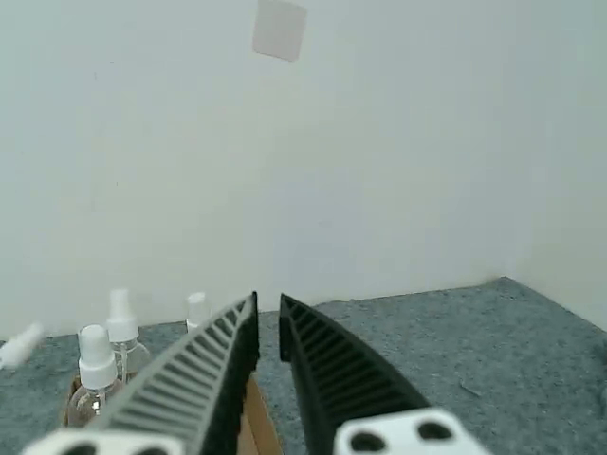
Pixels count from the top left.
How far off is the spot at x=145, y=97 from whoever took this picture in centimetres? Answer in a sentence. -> From where the picture was taken, the spot at x=145, y=97 is about 45 cm away.
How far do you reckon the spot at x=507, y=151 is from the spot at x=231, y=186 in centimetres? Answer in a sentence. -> The spot at x=231, y=186 lies at a distance from the spot at x=507, y=151 of about 45 cm.
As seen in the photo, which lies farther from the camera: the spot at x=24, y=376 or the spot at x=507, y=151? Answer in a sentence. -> Between the spot at x=24, y=376 and the spot at x=507, y=151, the greater distance from the camera belongs to the spot at x=507, y=151.
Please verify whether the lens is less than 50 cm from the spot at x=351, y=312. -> No
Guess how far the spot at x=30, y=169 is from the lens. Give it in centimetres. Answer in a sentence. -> Looking through the camera, the spot at x=30, y=169 is about 43 cm away.
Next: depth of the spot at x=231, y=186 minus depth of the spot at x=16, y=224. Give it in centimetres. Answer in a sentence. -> In this image, the spot at x=231, y=186 is behind the spot at x=16, y=224 by roughly 8 cm.
